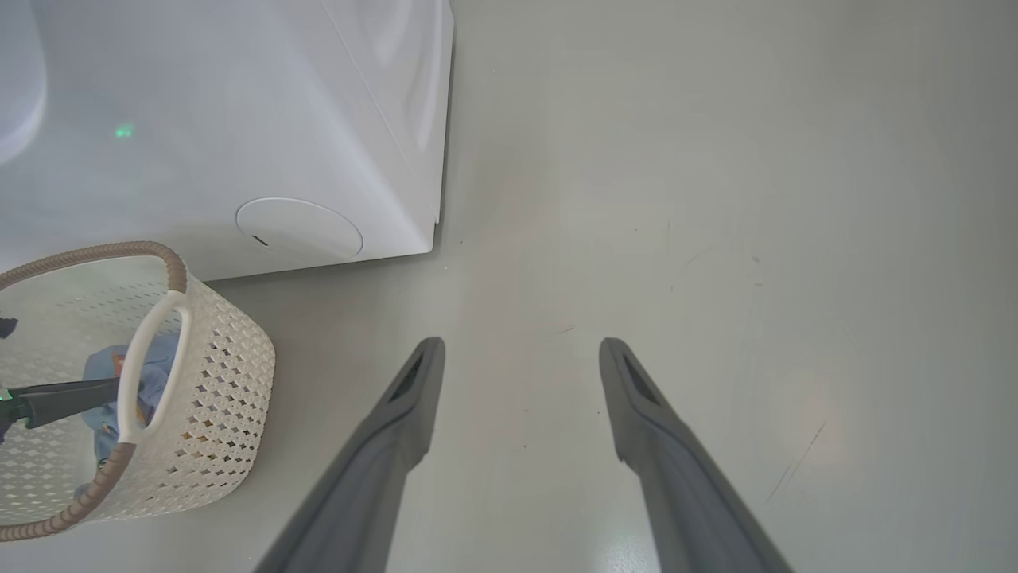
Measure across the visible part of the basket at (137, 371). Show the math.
True span ≈ 21.2 cm
Edges: (137, 242), (137, 516)
Apparent span = 516 - 242 = 274 px
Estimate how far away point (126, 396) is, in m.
0.233
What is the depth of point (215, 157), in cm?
27.5
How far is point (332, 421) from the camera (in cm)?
36.5
